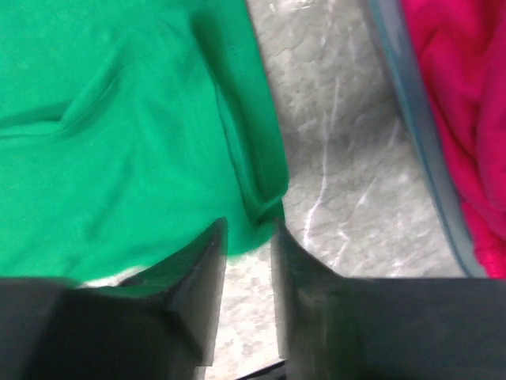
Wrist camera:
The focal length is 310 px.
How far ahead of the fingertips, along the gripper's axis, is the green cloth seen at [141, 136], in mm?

63 millimeters

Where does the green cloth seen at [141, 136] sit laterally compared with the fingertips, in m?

0.067 meters to the left

